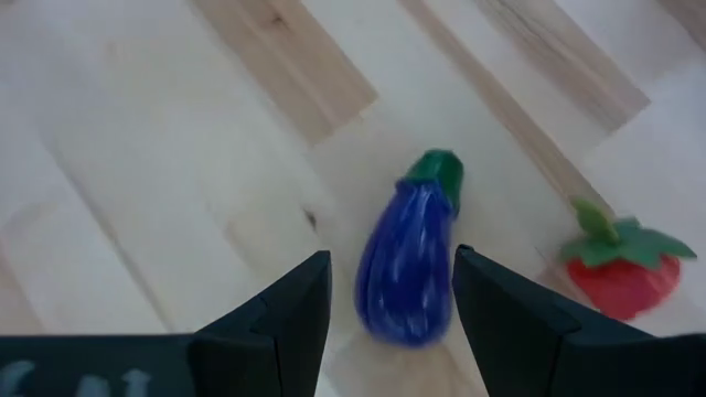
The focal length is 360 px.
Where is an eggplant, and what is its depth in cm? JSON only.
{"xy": [408, 265], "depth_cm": 11.6}
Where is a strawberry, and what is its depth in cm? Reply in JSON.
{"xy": [618, 276], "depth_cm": 11.9}
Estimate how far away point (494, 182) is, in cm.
14.4
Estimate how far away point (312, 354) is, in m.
0.082
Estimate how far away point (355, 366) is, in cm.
14.0
